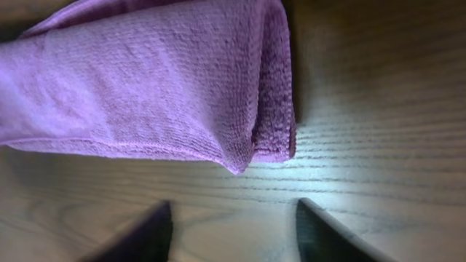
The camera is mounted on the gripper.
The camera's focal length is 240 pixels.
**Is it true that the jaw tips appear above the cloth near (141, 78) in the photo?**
no

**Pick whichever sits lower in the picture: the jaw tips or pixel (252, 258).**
pixel (252, 258)

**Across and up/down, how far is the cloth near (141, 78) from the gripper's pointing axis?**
1.8 in to the left, 1.7 in up

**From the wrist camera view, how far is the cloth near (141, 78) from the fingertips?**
approx. 3.2 in

